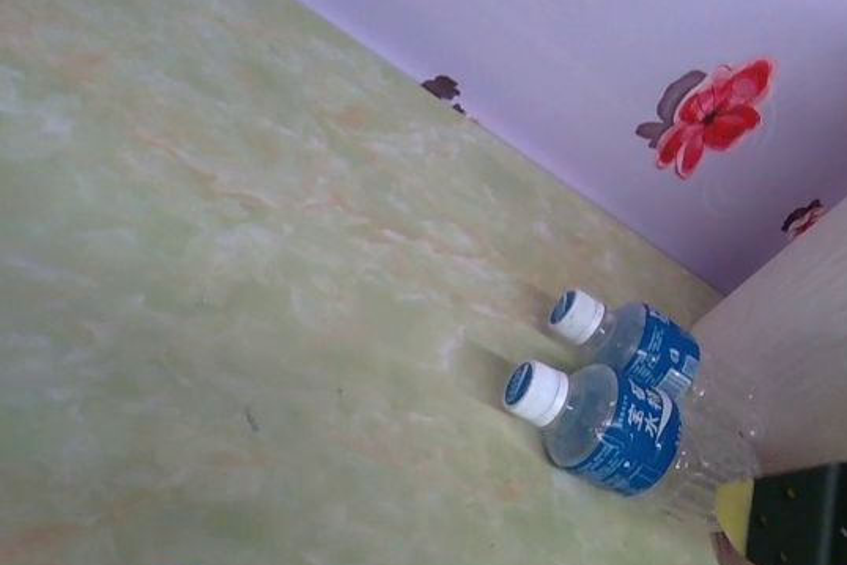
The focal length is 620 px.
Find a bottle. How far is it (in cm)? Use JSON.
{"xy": [617, 433], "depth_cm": 31.2}
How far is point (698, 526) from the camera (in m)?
0.402
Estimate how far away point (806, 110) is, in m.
0.529
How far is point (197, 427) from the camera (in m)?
0.242
